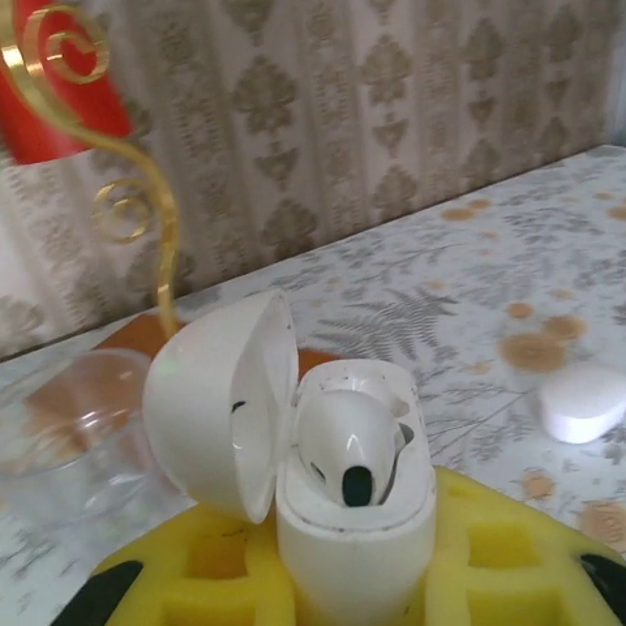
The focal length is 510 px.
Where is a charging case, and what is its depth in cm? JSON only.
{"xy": [354, 522], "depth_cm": 5.6}
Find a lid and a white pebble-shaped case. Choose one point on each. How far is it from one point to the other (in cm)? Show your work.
Lid: pixel (221, 415), depth ≈ 5.6 cm
White pebble-shaped case: pixel (586, 399), depth ≈ 28.9 cm
Gap across the image ≈ 15.4 cm
Depth gap = 28.9 − 5.6 = 23.3 cm
Straight-line distance = √(gap across the image² + depth gap²) = √(15.4² + 23.3²) = 27.9 cm
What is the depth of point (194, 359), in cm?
6.3
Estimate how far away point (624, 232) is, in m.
0.514
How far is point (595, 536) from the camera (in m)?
0.246
